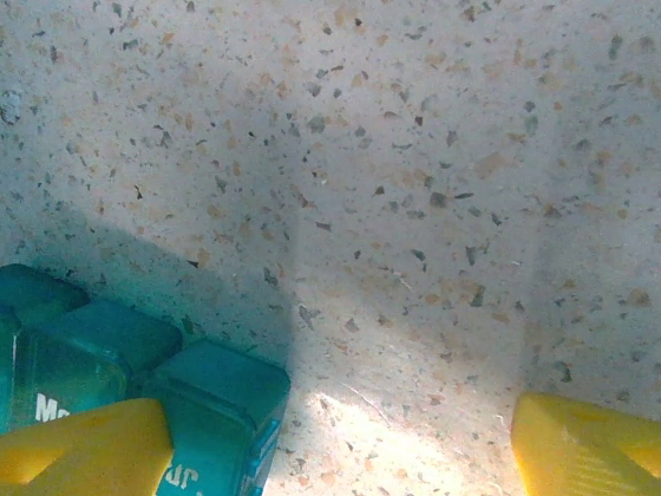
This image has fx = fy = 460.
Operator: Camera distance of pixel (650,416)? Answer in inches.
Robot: The distance from the camera to pixel (650,416) is 3.4 inches.
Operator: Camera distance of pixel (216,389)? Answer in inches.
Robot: The distance from the camera to pixel (216,389) is 3.6 inches.
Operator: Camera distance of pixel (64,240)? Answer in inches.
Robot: The distance from the camera to pixel (64,240) is 4.7 inches.
